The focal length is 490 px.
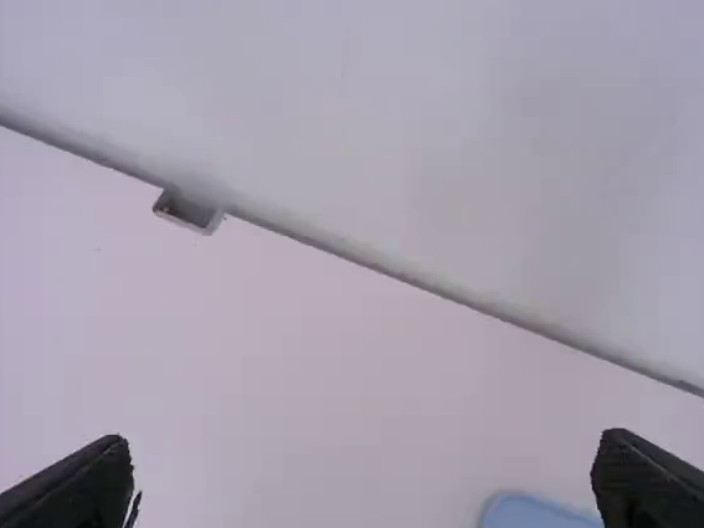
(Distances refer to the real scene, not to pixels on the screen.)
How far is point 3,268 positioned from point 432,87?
0.40 m

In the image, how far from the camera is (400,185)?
1.400 feet

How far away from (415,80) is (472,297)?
0.26m

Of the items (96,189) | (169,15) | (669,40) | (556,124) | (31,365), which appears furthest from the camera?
(96,189)

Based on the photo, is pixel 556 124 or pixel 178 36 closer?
pixel 556 124

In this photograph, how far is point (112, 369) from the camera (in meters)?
0.41

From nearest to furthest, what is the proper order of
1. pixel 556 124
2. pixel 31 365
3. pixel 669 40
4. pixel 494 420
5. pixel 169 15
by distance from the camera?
pixel 669 40
pixel 556 124
pixel 169 15
pixel 31 365
pixel 494 420

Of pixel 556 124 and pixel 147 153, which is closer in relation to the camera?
pixel 556 124

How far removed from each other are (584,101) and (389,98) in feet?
0.43

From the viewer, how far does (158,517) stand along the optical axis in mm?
365

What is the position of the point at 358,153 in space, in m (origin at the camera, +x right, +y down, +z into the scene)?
(0.005, -0.093, 0.413)

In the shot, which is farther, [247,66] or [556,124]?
[247,66]

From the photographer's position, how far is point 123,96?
44.5cm

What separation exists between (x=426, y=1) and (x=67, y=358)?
385 millimetres

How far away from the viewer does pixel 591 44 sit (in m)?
0.28

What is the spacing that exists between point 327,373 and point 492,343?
0.576 ft

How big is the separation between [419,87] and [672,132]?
168 millimetres

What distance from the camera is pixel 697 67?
0.28m

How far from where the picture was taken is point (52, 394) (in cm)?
39.1

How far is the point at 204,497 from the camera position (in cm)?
37.7

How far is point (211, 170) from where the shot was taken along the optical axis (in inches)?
19.36

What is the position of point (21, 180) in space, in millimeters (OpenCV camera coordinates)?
(-319, -80, 476)

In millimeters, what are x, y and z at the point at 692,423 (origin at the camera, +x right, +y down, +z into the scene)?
(361, 168, 497)
